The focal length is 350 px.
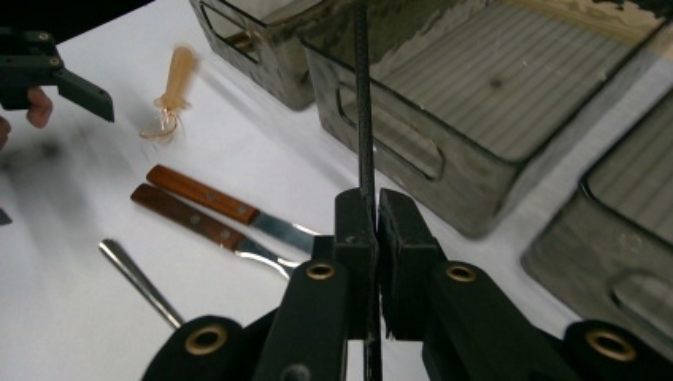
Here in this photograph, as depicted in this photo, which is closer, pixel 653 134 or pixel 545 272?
pixel 545 272

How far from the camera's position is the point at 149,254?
23.1 cm

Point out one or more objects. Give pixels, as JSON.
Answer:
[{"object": "black chopstick", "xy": [362, 119]}]

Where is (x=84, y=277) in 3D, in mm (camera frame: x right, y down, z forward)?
(-167, 57, 228)

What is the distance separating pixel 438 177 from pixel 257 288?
0.125 m

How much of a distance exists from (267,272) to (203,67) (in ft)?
0.773

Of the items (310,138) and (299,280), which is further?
(310,138)

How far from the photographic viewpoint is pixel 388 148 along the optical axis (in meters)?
0.214

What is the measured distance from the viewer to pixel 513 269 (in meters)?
0.195

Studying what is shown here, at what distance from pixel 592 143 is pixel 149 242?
309 millimetres

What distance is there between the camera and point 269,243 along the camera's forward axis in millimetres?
223

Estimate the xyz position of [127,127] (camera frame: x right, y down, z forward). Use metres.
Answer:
(-0.185, -0.057, 0.306)

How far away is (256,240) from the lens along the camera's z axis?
0.225 m

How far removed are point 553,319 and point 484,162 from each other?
0.310 ft

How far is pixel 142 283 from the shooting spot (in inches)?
8.59

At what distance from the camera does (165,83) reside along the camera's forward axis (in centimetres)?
33.6

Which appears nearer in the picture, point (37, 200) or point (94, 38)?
point (37, 200)

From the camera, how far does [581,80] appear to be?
0.873 ft
